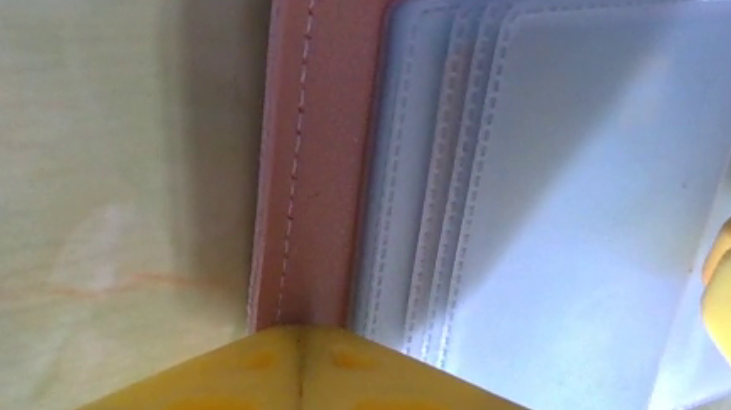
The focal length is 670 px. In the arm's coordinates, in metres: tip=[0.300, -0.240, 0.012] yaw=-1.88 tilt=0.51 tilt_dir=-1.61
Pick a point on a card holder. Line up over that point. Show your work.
Card holder: at (319, 130)
Going straight down, the gripper lands at: (298, 316)
Error right in the image ≈ 0.001 m
Error up in the image ≈ 0.031 m
Image right, in the arm's axes = (cos(yaw), sin(yaw)) = (cos(-1.88), sin(-1.88)) = (-0.304, -0.953)
Image up, in the arm's axes = (-sin(yaw), cos(yaw)) = (0.953, -0.304)
Move = error right * image right + error up * image up = 0.001 * (-0.304, -0.953) + 0.031 * (0.953, -0.304) = (0.029, -0.010) m
Goal = tip + move = (0.300, -0.240) + (0.029, -0.010) = (0.329, -0.250) m
Length of the move = sqrt(0.029^2 + (-0.010)^2) = 0.031 m
Lined up already (within 0.02 m)? 0.031 >= 0.02, so no
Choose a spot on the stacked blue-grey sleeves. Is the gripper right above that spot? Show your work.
Stacked blue-grey sleeves: at (598, 181)
Going straight down, the gripper lands at: (298, 316)
Error right in the image ≈ 0.043 m
Error up in the image ≈ 0.018 m
Image right, in the arm's axes = (cos(yaw), sin(yaw)) = (cos(-1.88), sin(-1.88)) = (-0.304, -0.953)
Image up, in the arm's axes = (-sin(yaw), cos(yaw)) = (0.953, -0.304)
Move = error right * image right + error up * image up = 0.043 * (-0.304, -0.953) + 0.018 * (0.953, -0.304) = (0.004, -0.046) m
Goal = tip + move = (0.300, -0.240) + (0.004, -0.046) = (0.304, -0.286) m
Length of the move = sqrt(0.004^2 + (-0.046)^2) = 0.046 m
Lined up (within 0.02 m)? 0.046 >= 0.02, so no
